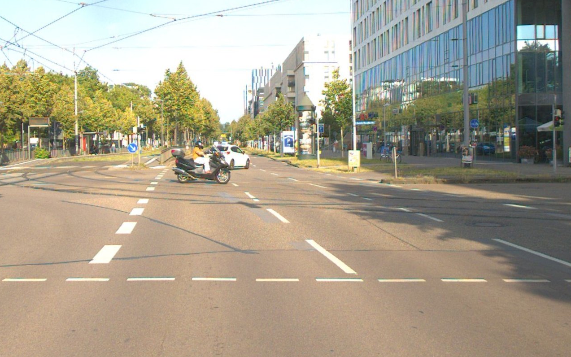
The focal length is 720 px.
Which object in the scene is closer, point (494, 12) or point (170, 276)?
point (170, 276)

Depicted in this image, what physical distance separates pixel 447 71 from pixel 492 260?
5673 cm

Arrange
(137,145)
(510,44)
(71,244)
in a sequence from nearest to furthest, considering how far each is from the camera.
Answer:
(71,244) < (137,145) < (510,44)

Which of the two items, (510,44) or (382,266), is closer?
(382,266)

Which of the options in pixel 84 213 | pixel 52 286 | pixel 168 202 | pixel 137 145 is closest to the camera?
pixel 52 286

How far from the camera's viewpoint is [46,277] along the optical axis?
26.5ft

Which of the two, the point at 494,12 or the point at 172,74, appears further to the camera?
the point at 172,74

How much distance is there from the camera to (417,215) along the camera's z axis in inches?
588

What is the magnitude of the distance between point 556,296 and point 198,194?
1440cm

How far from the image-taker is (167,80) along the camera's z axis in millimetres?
64828

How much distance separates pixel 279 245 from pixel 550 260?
12.0 ft

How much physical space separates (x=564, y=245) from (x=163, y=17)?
17789 mm

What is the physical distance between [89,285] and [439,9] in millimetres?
62450

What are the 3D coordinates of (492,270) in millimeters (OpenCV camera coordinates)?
(2477, 1047, 8944)

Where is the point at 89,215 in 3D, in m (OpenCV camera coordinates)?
(-4.05, 0.73, 14.79)

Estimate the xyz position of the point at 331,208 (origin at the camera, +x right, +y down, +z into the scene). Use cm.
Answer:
(102, 65, 1637)

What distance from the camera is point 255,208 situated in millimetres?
16303

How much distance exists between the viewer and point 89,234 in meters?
11.8

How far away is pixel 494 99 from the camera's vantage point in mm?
53608

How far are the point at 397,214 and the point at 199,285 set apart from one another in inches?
318

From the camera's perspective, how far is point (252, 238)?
11407 mm

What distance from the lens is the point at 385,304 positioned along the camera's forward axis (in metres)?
7.04

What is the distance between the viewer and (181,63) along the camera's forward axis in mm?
73985
